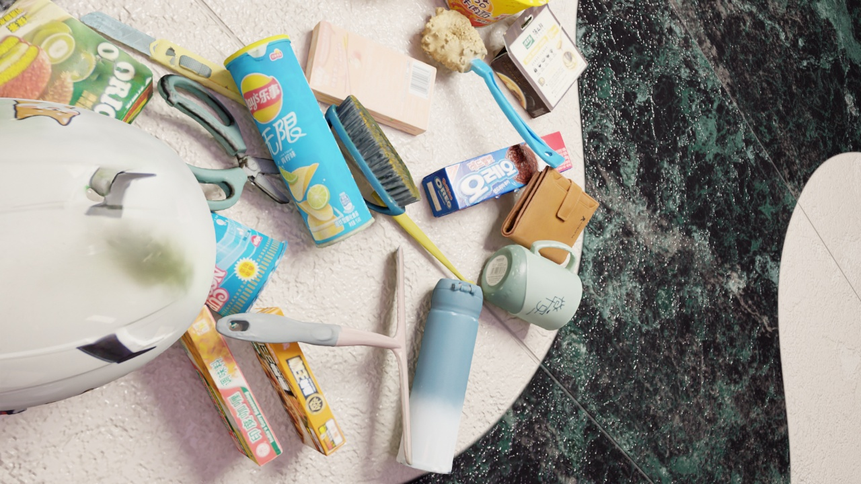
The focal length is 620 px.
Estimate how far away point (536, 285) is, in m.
0.743
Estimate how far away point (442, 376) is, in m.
0.684
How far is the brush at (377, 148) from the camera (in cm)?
69.2
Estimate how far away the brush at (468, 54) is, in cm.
77.1
